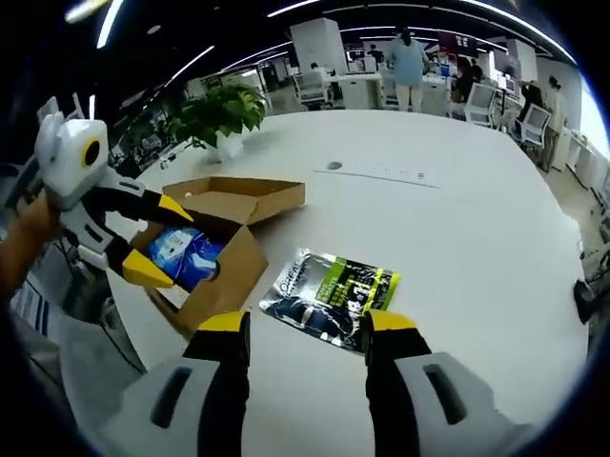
What's the range from the camera to the spot at (347, 102)?
A. 2615 millimeters B. 1199 millimeters
A.
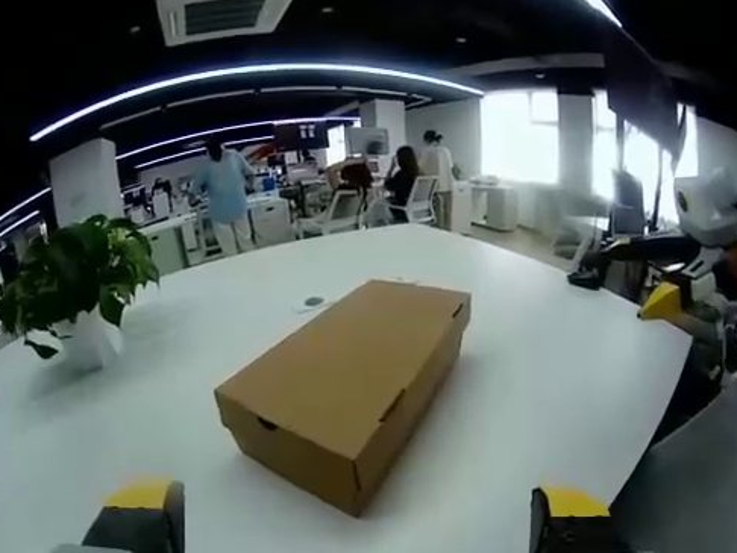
What's the range from the camera to the spot at (519, 126)?
A. 4340 millimeters B. 2141 millimeters C. 6178 millimeters D. 3048 millimeters
A.
